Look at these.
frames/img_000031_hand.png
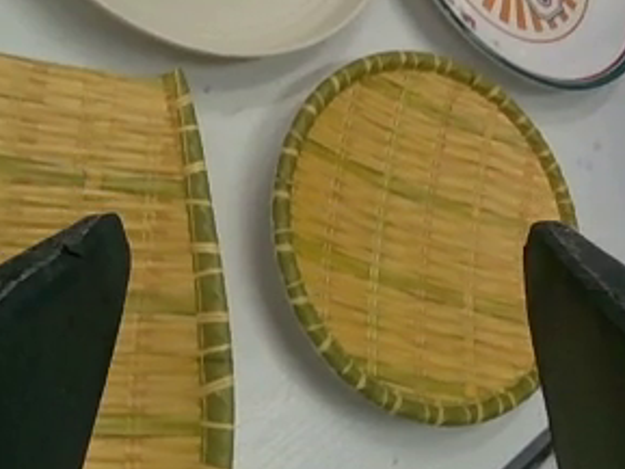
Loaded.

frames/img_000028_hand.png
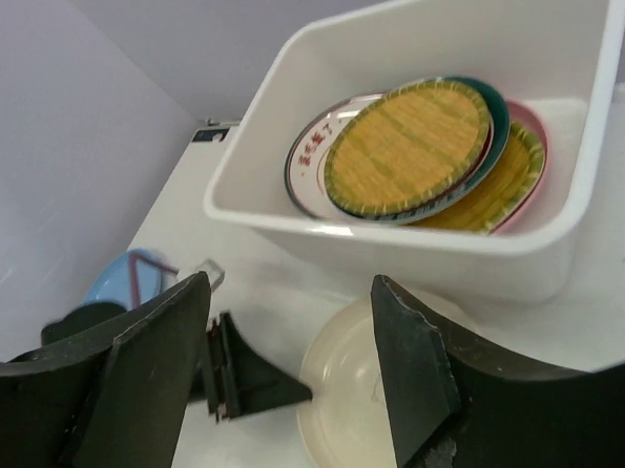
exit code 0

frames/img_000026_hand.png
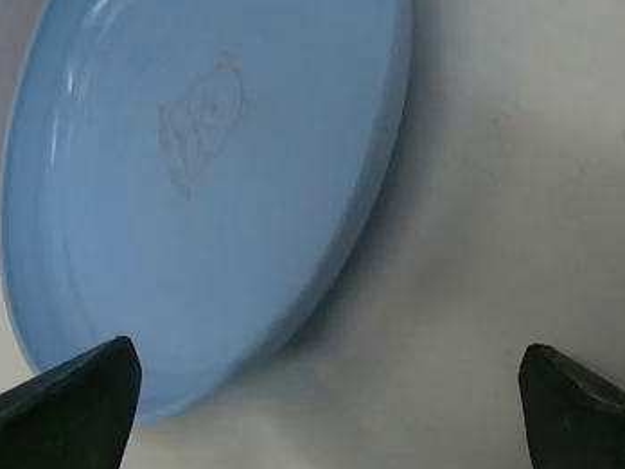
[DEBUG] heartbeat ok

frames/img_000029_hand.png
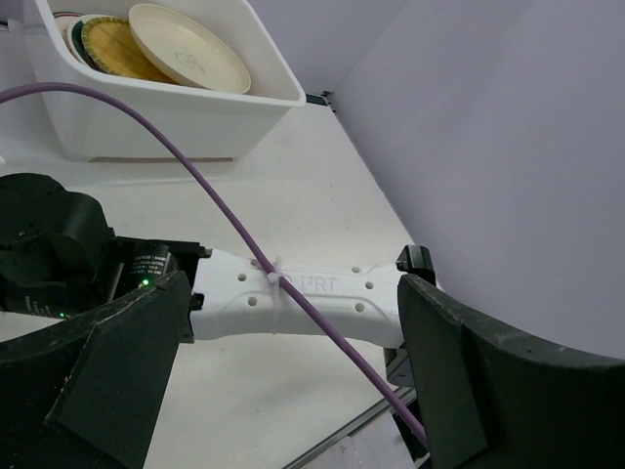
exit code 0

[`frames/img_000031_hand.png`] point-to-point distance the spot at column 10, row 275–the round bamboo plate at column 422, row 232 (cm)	31.1
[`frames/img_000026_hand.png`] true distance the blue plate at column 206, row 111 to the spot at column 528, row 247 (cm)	12.5
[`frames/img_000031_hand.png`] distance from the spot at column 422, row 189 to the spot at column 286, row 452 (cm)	13.9
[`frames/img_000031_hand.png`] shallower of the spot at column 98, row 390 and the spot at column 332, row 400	spot at column 98, row 390
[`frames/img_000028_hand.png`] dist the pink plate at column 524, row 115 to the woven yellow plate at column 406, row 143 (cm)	11.1
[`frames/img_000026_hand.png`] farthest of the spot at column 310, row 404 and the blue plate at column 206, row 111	blue plate at column 206, row 111
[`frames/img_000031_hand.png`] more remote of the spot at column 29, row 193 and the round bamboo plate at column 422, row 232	round bamboo plate at column 422, row 232
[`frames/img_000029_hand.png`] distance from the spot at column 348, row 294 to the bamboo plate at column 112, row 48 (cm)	49.3
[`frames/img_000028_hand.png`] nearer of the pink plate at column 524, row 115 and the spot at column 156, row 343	spot at column 156, row 343
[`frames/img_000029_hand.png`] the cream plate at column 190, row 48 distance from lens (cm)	62.4
